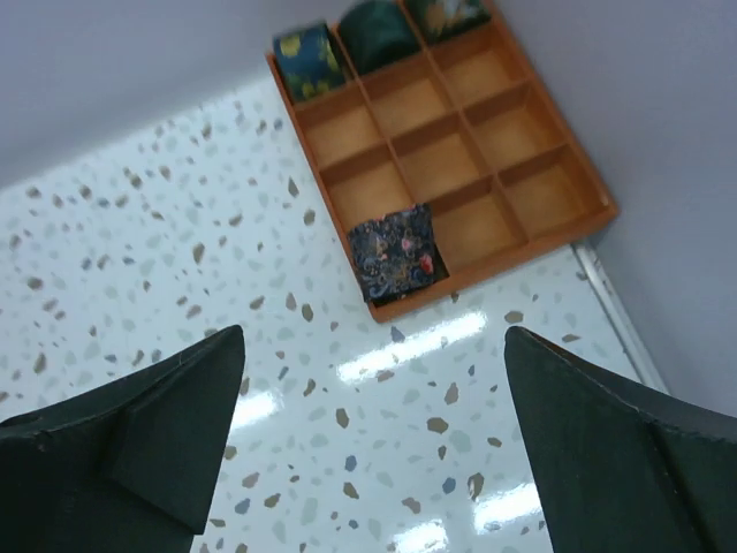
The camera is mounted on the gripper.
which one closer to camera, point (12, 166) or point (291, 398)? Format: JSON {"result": "point (291, 398)"}
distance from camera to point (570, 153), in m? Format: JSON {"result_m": 0.461}
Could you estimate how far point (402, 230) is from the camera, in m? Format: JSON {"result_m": 0.417}
